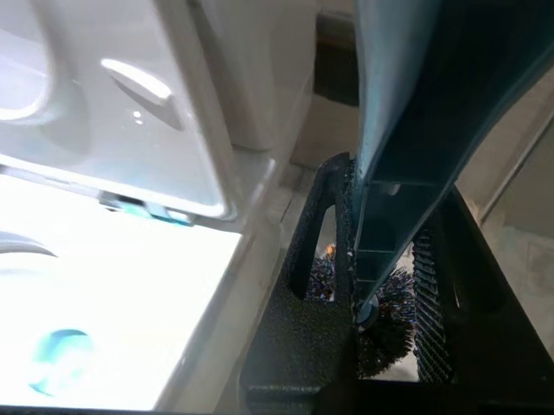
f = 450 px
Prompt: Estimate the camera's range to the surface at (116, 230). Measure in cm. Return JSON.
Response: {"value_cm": 47.2}

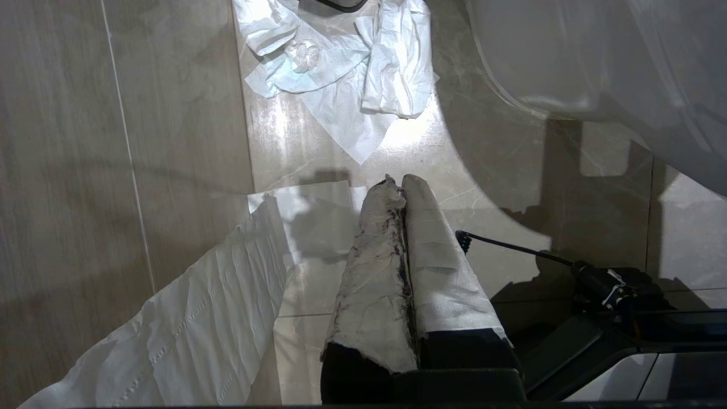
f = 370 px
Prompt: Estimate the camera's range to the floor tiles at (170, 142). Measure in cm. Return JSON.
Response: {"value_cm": 33.2}

